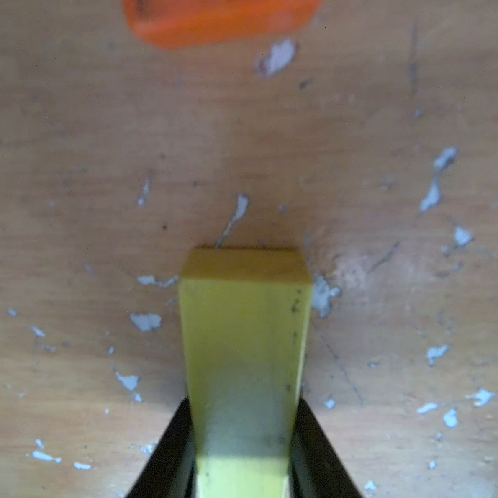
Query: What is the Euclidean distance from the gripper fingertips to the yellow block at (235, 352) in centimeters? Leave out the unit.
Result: 3.9
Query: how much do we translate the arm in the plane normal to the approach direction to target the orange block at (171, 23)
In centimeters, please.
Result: 1.2 to the left; 10.0 up
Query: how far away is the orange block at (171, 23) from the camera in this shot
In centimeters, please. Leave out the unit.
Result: 5.1
